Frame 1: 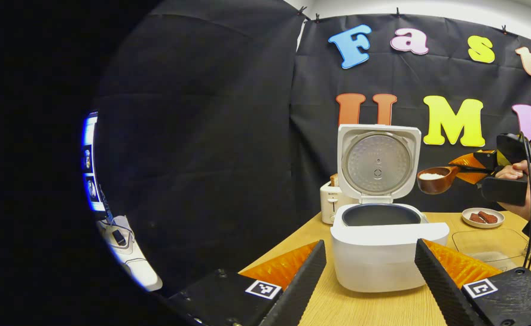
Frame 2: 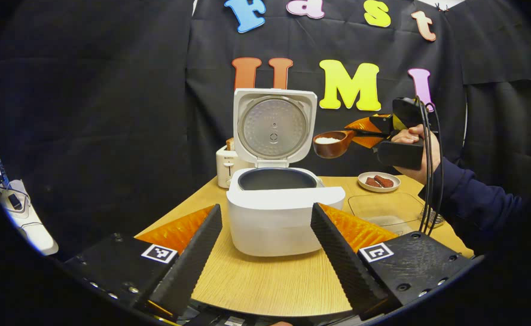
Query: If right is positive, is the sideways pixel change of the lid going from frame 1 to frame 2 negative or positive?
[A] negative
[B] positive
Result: A
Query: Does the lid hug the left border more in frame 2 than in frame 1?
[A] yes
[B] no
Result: A
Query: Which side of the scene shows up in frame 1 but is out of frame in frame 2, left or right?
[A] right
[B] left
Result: B
